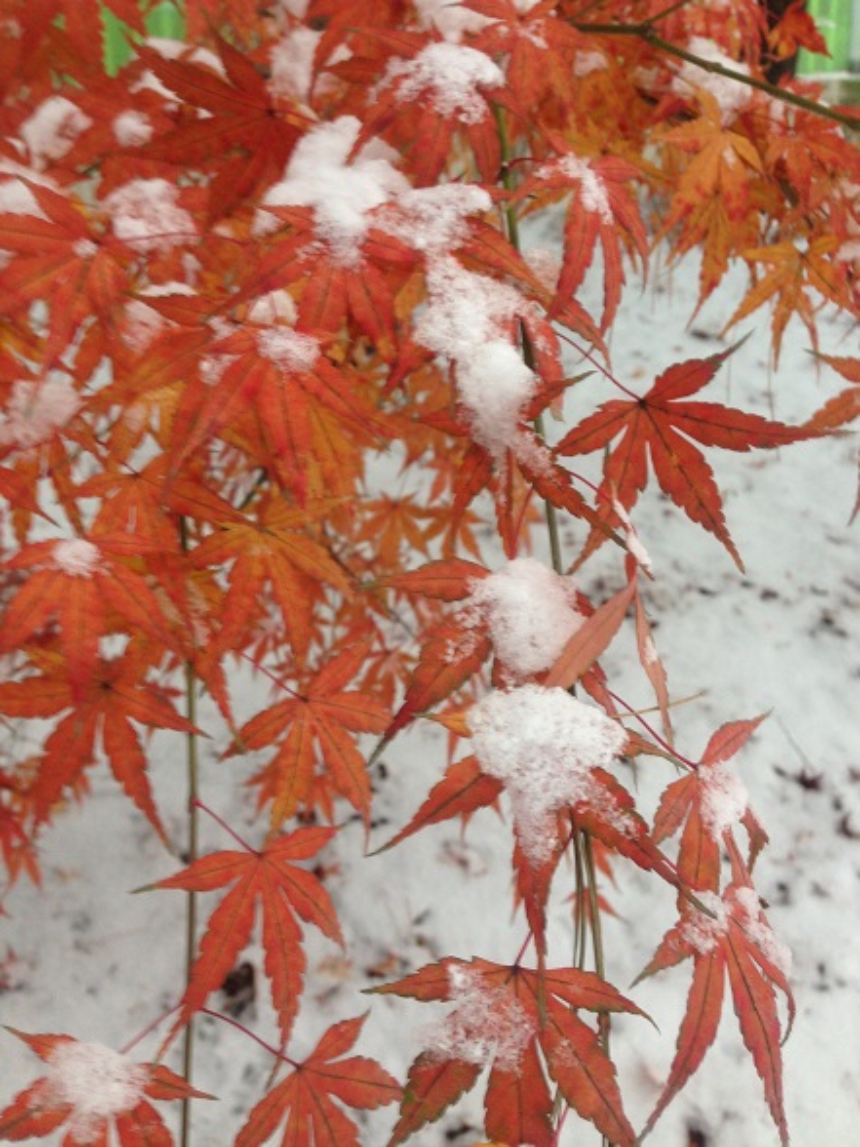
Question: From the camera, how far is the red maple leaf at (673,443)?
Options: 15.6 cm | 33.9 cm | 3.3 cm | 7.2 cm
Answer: 33.9 cm

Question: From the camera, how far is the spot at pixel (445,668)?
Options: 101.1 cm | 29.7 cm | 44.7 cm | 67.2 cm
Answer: 29.7 cm

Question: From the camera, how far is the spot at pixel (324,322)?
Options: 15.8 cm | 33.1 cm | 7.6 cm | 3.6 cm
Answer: 33.1 cm

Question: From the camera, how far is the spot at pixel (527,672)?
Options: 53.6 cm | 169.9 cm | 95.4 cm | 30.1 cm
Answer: 30.1 cm

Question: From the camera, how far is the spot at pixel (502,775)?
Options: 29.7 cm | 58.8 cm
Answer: 29.7 cm

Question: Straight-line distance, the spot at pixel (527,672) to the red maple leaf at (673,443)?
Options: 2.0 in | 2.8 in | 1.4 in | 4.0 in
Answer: 2.8 in

